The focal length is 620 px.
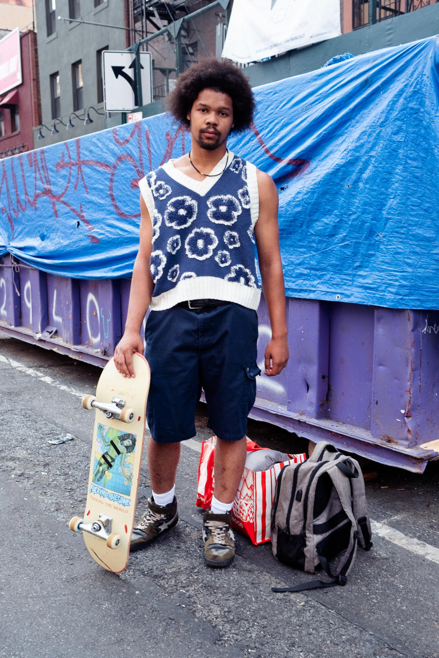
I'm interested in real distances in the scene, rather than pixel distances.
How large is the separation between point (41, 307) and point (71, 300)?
0.73m

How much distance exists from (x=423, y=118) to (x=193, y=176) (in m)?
1.27

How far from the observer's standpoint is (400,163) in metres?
3.13

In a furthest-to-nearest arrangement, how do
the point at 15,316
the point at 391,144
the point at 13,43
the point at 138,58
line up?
the point at 13,43, the point at 138,58, the point at 15,316, the point at 391,144

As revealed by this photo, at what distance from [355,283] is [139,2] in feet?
55.9

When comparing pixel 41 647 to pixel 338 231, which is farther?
pixel 338 231

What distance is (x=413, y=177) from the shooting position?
3102 millimetres

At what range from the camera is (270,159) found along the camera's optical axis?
3.83 m

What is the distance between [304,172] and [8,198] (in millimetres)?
5047

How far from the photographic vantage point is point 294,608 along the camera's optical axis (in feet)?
7.88

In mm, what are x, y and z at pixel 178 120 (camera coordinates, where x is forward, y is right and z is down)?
(2906, -194, -981)

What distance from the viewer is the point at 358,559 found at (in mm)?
2807

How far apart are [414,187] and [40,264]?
14.9 ft

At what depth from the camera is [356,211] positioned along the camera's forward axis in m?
3.34

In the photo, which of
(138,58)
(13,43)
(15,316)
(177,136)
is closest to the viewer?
(177,136)

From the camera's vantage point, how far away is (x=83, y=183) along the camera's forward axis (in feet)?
19.2

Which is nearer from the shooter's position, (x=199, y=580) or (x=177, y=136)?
(x=199, y=580)

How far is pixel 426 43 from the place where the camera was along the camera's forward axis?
3057mm

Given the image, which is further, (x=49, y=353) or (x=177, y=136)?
(x=49, y=353)

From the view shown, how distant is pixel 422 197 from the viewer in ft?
10.1

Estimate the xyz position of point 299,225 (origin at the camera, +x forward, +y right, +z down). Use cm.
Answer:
(367, 47, -61)

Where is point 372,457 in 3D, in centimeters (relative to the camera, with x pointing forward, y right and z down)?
(334, 82, 69)

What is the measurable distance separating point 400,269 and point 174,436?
1424 millimetres
